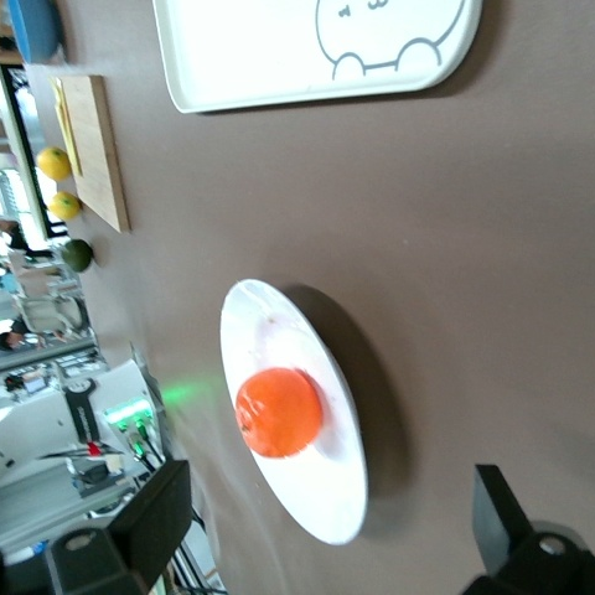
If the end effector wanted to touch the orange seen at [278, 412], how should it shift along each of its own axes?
left 57 mm / down 53 mm / forward 208 mm
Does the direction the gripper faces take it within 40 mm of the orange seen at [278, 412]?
no
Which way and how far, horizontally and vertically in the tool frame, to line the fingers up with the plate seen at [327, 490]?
left 21 mm / down 128 mm
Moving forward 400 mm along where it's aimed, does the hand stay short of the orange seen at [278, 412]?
no
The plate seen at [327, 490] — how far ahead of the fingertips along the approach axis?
about 226 mm
